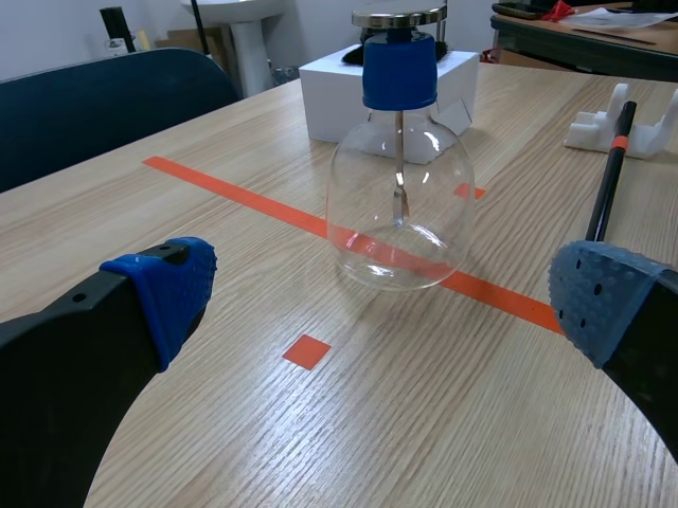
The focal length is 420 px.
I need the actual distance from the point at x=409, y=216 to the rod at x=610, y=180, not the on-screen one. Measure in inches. Approximately 7.7 inches.
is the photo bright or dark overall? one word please bright
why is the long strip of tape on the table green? it's not green, the long strip of tape is orange-red.
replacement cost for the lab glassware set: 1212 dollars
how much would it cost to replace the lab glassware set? replacing the lab glassware set would cost 1212 dollars.
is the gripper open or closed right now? it's open
